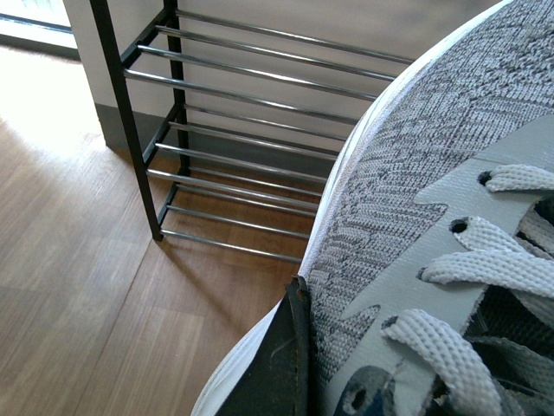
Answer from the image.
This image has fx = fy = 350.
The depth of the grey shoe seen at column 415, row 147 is 3.5 in.
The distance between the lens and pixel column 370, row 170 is 3.8 in.
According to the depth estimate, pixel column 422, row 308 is 2.6 in from the camera.
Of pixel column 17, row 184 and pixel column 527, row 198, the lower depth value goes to pixel column 527, row 198.
